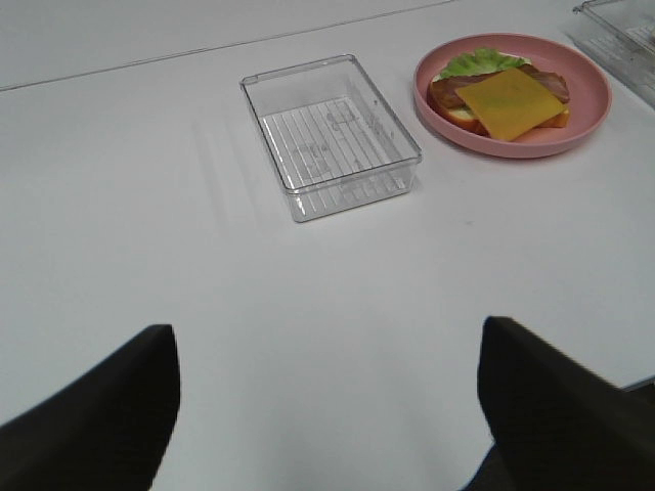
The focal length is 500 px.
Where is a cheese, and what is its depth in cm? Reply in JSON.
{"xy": [510, 102], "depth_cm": 54.0}
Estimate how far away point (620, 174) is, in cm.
50.4
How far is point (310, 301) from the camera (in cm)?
41.8
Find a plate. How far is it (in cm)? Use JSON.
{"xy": [590, 92], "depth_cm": 56.4}
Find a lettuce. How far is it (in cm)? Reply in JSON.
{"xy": [485, 60], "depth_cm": 59.6}
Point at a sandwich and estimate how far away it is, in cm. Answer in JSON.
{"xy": [489, 92], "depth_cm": 54.7}
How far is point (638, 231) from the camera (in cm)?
45.5
